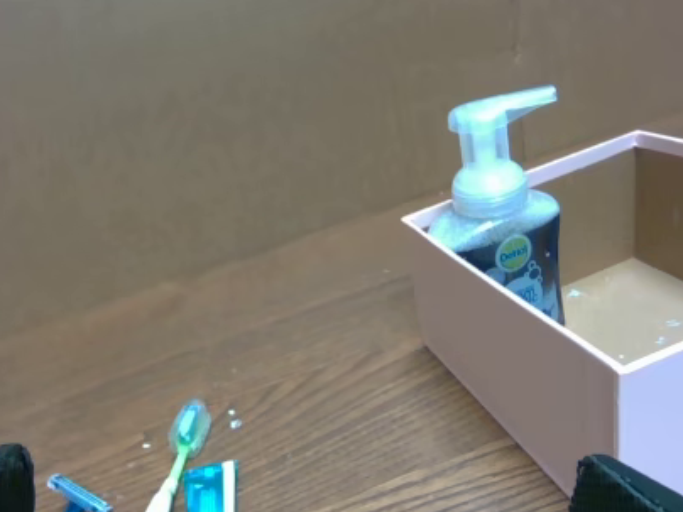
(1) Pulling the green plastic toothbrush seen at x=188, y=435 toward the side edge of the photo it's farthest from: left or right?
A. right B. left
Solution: A
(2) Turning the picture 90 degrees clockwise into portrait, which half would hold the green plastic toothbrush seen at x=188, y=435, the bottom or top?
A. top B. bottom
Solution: A
